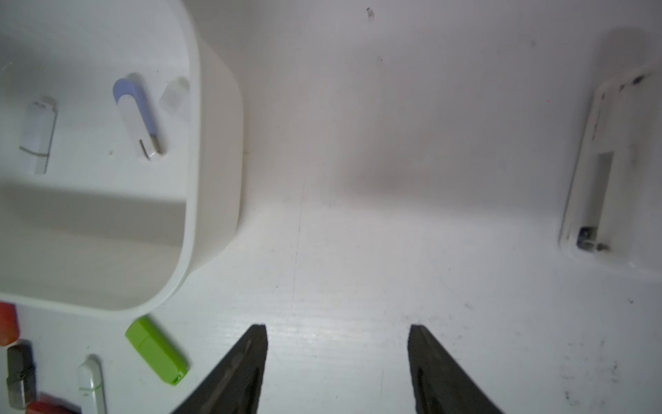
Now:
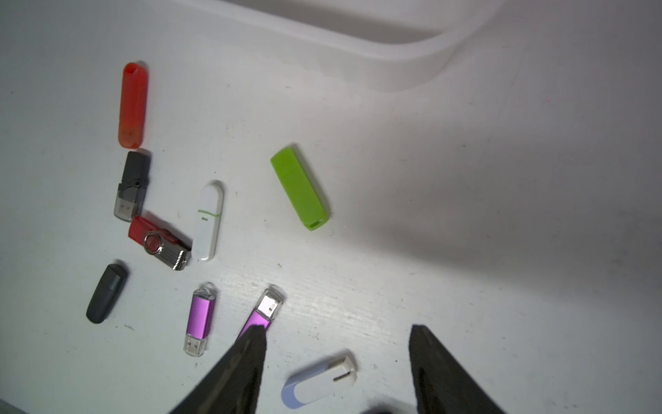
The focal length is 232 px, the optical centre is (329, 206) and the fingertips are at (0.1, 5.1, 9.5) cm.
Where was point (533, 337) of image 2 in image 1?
out of view
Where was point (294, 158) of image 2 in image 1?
[143, 329]
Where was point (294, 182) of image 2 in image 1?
[148, 350]
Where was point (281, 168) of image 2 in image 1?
[134, 340]
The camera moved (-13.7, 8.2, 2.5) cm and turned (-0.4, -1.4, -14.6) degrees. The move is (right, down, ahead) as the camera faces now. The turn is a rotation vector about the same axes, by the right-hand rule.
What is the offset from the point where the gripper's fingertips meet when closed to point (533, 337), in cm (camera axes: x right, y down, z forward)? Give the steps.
Match in image 1: out of view, so can't triangulate
Depth ≈ 15.2 cm
Right of the camera ≈ 13.4 cm
Down from the camera ≈ 8.1 cm
Offset = (right, down, depth) - fingertips = (13.4, 8.1, 15.2) - (0.1, 5.1, 9.5) = (13.3, 3.0, 5.7) cm
Between the fingers? no
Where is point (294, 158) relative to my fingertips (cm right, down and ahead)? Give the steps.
Match in image 1: (143, 329)
Lens distortion: small
Without the rotation = (143, 329) rotated by (0.4, 1.4, 14.6) degrees = (129, 276)
Shift in x = 129 - 294 = -165 px
Pixels from centre = 129 - 329 = -200 px
Depth = (focal length × move right - pixels from centre × move ahead) / shift = (232 × (-13.7) - (-200) × 2.5) / (-165) = (-3178.4 - (-500)) / (-165) = -2678.4 / (-165) = 16.2 cm
Right of the camera ≈ -2.5 cm
Down from the camera ≈ -3.1 cm
Offset = (right, down, depth) - fingertips = (-2.5, -3.1, 16.2) - (0.1, 5.1, 9.5) = (-2.6, -8.2, 6.7) cm
Between the fingers? no
